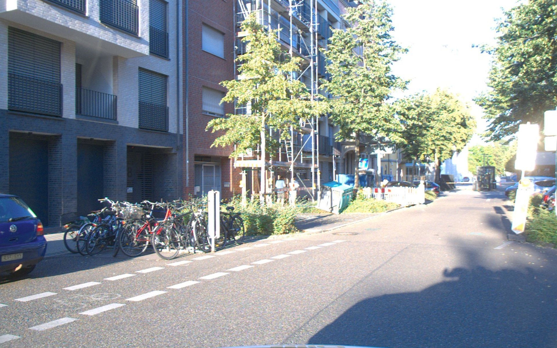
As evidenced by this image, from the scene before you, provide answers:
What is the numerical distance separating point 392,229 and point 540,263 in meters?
6.51

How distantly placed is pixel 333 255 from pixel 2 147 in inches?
371

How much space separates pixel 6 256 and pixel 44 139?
8.41m

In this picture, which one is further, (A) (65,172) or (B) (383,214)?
(B) (383,214)

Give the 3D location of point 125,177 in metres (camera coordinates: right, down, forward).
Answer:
(-5.65, 0.22, 16.81)

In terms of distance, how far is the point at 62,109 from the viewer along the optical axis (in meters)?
14.4

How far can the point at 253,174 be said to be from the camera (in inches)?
1008

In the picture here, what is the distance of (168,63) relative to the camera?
754 inches

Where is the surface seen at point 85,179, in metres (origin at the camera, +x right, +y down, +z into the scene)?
(-6.26, 0.25, 14.81)

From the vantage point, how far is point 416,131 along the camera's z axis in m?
38.7

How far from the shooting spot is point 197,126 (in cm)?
2092

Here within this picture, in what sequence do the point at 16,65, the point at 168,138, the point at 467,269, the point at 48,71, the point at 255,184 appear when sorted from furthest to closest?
the point at 255,184 → the point at 168,138 → the point at 48,71 → the point at 16,65 → the point at 467,269

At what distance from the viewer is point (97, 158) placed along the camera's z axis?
54.3 feet

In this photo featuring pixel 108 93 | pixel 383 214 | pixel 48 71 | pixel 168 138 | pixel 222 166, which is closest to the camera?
pixel 48 71

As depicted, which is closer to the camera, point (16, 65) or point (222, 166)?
point (16, 65)

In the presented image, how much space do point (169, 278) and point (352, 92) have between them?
19671 millimetres

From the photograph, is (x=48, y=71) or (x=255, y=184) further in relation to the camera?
(x=255, y=184)

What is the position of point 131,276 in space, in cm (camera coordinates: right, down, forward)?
(-258, 171, 796)

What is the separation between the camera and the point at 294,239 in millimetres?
12501

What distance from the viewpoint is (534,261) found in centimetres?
866

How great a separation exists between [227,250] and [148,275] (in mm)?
2976

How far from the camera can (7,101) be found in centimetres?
1279

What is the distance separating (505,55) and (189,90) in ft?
41.1
